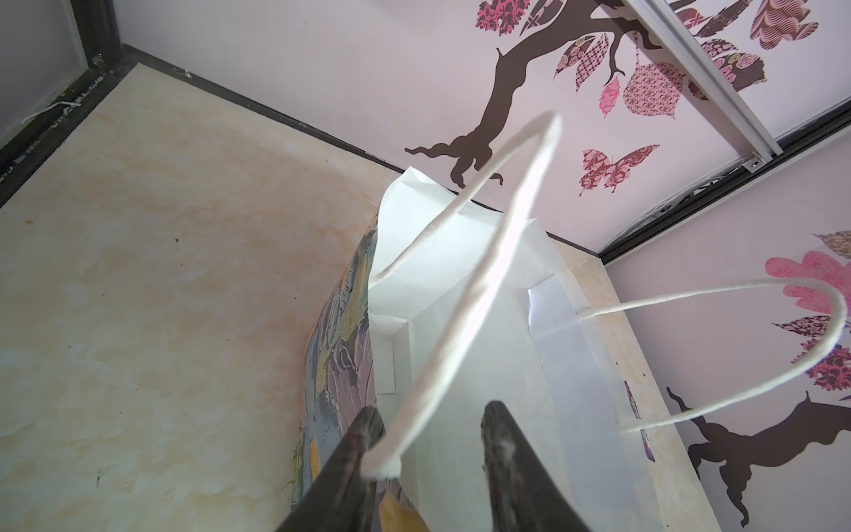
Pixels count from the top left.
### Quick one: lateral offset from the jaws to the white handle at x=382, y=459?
Close to 1.2cm to the left.

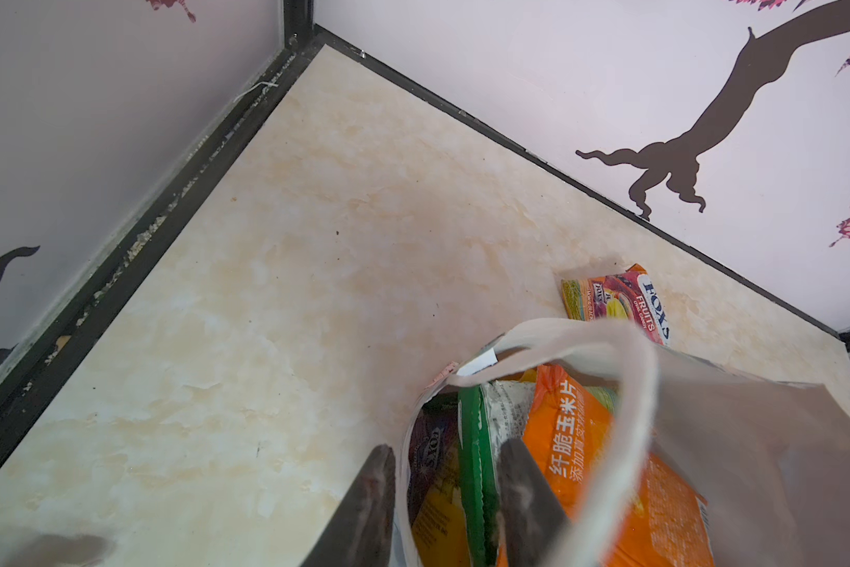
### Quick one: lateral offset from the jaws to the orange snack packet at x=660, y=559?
Close to 10.0cm to the right.

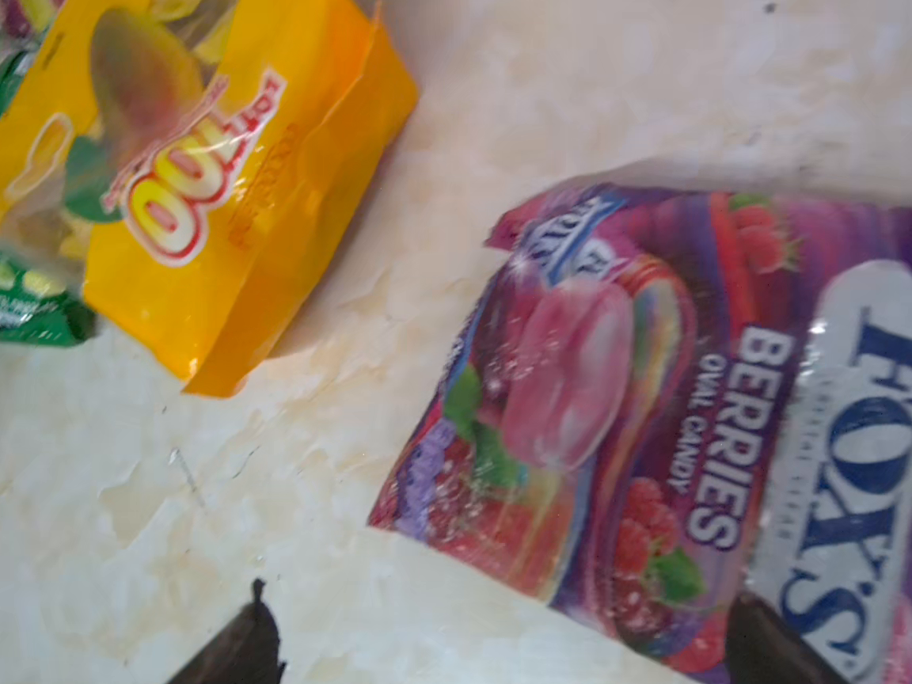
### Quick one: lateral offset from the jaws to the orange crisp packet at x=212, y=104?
Close to 9.3cm to the left.

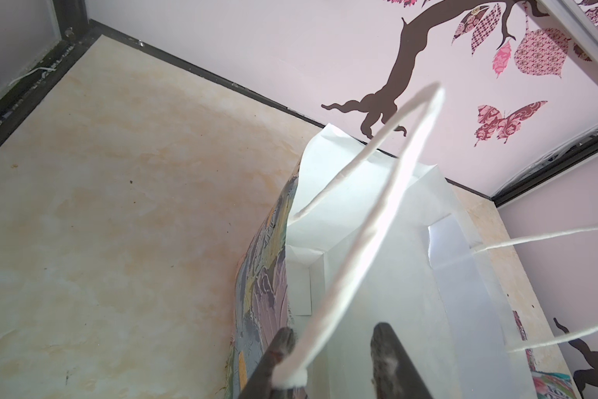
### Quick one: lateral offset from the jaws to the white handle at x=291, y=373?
Close to 1.1cm to the left.

